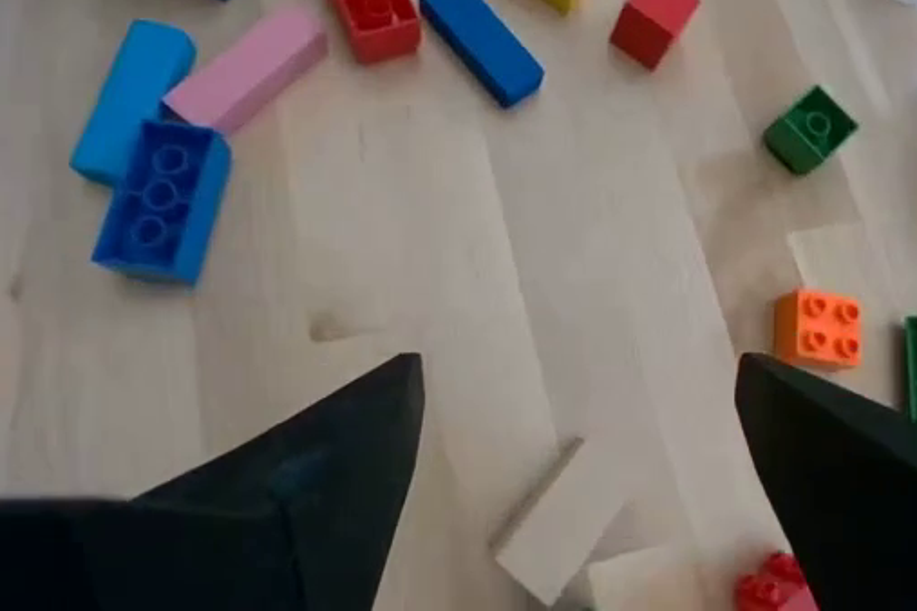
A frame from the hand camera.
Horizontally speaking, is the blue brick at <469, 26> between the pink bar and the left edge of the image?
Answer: No.
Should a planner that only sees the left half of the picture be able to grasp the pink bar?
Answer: Yes.
